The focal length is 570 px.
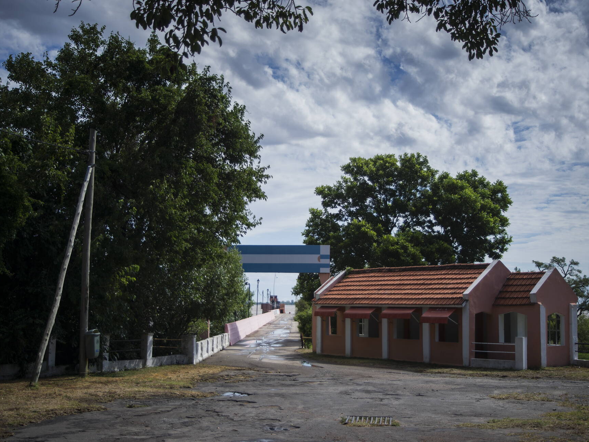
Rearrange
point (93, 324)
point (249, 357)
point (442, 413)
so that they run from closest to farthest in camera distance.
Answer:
point (442, 413) < point (93, 324) < point (249, 357)

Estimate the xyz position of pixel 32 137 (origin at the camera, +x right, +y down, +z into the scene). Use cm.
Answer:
(-883, -280, 1919)

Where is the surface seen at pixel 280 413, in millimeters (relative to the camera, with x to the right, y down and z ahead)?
(-281, 3811, 11250)

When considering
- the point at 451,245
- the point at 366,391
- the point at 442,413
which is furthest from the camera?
the point at 451,245

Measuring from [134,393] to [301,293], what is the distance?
110ft

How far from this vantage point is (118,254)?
1887 centimetres

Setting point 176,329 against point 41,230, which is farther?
point 176,329

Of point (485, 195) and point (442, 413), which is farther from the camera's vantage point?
point (485, 195)

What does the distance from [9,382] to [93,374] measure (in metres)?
3.03

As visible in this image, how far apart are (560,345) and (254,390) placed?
1497 centimetres

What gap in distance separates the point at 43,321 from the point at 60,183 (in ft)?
13.6

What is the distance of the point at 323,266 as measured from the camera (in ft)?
131

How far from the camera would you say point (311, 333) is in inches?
1582

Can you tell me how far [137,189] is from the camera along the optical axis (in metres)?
20.2

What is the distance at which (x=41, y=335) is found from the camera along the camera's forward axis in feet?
54.3

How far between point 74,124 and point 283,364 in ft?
40.9

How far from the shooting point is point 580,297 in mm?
39576

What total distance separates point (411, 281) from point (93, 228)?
14.9 metres

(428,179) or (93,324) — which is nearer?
(93,324)

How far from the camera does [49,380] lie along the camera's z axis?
53.4ft

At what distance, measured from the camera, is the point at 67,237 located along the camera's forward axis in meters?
17.9

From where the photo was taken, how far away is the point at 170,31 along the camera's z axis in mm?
8583

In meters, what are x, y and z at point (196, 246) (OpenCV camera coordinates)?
(-3.86, 1.02, 22.34)
